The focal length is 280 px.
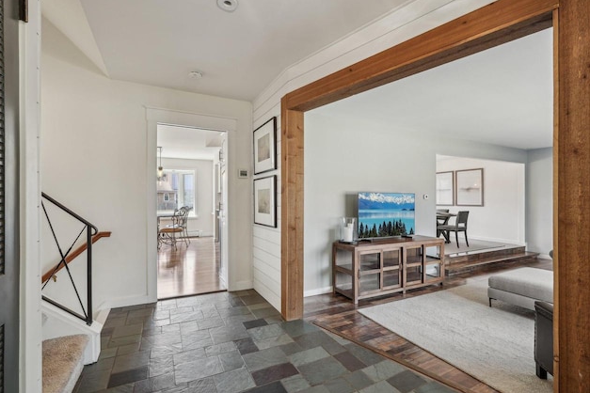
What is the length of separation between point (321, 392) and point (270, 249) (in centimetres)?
174

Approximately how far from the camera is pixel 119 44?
2.54m

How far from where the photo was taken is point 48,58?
297 centimetres

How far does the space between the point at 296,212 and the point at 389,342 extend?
152cm

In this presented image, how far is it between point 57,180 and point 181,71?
5.93ft

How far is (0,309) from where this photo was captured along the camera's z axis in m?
0.99

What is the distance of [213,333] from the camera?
8.85 ft

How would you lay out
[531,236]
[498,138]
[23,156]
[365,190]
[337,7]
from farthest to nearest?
[531,236], [498,138], [365,190], [337,7], [23,156]

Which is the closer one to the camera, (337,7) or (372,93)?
(337,7)

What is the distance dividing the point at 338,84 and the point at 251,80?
4.33 ft

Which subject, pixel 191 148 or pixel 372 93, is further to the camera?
pixel 191 148

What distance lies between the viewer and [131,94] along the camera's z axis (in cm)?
339

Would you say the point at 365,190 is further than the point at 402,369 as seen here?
Yes

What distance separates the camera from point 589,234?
1147 millimetres

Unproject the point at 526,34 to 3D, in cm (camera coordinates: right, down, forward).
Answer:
(121, -85, 148)

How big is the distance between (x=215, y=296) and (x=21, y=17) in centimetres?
327

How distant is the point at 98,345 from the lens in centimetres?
229

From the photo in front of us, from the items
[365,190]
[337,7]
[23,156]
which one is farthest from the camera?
[365,190]

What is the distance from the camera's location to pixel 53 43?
2.90 m

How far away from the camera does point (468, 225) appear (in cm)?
830

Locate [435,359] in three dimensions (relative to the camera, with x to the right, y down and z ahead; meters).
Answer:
(1.17, 1.36, 2.34)

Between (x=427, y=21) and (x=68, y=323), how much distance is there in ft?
11.2

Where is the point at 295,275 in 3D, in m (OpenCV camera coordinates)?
(0.01, 0.85, 2.99)
